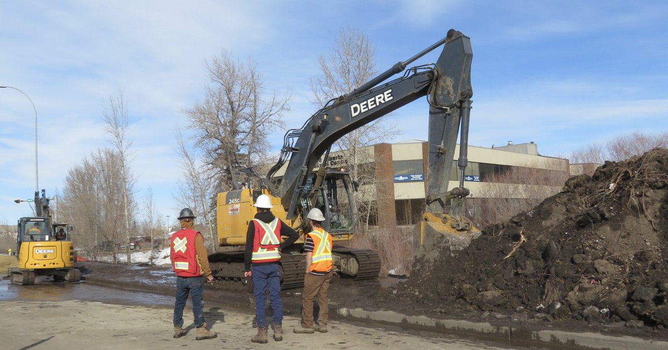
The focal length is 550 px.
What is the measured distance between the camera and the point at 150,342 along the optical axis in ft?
25.0

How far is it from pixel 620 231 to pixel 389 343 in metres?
3.90

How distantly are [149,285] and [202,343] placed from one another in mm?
8946

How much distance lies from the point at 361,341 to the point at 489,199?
20.1 m

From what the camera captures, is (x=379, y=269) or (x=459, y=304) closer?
(x=459, y=304)

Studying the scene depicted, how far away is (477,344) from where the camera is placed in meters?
7.14

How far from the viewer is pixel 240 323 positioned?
9.17 m

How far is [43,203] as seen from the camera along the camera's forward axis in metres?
22.3

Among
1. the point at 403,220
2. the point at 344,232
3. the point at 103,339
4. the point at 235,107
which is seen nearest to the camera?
the point at 103,339

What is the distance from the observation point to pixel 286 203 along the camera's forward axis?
525 inches

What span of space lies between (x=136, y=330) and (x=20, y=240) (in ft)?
45.2

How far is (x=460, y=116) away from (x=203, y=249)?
16.5ft

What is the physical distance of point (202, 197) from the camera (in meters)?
31.2

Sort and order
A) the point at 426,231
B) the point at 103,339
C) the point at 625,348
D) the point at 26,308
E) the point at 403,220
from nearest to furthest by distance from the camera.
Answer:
the point at 625,348 < the point at 103,339 < the point at 426,231 < the point at 26,308 < the point at 403,220

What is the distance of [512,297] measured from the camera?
320 inches

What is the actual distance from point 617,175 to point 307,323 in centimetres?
571

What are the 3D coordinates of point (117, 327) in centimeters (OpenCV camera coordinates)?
(-348, 245, 885)

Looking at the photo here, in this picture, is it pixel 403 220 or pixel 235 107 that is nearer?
pixel 235 107

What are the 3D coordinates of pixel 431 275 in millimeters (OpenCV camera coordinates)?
(1662, 1724, 9438)

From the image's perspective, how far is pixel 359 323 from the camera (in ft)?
29.6

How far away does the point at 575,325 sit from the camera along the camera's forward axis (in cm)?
702

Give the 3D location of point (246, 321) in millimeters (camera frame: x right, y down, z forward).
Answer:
(-1496, 2499, 9414)

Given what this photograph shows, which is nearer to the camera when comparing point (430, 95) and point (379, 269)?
point (430, 95)
